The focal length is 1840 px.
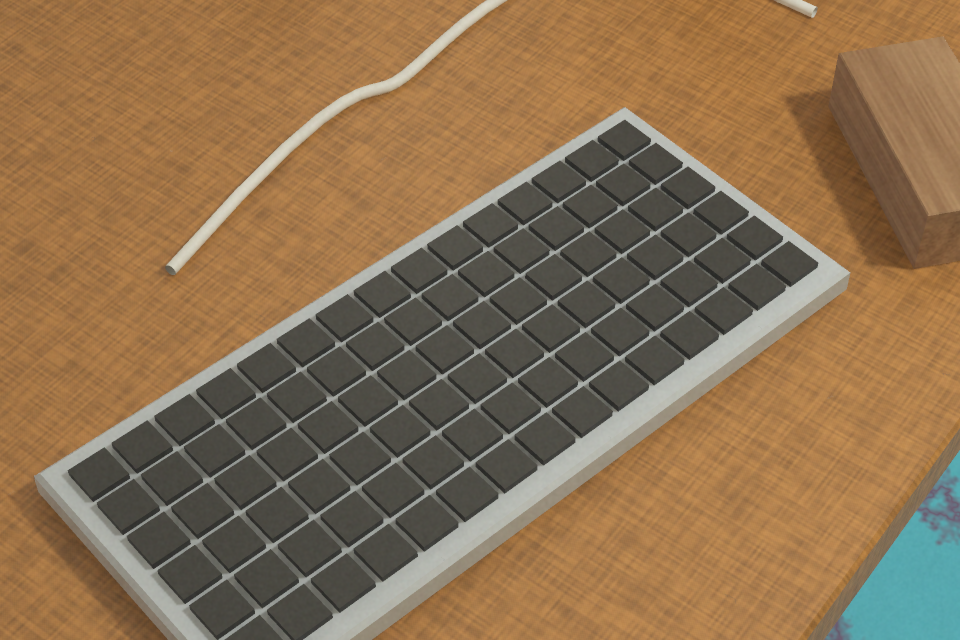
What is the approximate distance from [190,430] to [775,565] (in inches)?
8.64

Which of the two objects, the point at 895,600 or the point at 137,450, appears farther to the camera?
the point at 895,600

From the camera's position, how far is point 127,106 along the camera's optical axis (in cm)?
82.0

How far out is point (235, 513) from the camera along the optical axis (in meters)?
0.66

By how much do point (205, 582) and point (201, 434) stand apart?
0.220 ft

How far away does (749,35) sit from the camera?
0.85 meters

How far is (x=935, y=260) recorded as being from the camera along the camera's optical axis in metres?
0.75

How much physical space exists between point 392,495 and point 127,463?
0.10 m

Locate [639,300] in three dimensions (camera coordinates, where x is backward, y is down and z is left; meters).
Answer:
(-0.722, -0.008, -0.063)

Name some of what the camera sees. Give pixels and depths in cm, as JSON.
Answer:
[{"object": "block", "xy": [906, 139], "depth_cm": 76.0}]

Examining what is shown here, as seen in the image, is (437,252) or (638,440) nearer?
(638,440)

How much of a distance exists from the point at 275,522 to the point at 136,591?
54mm

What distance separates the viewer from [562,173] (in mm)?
768

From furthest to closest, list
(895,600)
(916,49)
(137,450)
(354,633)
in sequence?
(895,600) → (916,49) → (137,450) → (354,633)

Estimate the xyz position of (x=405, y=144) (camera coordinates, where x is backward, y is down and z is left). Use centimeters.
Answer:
(-80.4, -7.7, 3.3)

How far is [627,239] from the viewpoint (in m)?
0.74

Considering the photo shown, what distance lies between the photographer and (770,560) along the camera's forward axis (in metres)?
0.66

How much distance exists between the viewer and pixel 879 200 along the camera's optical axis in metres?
0.78
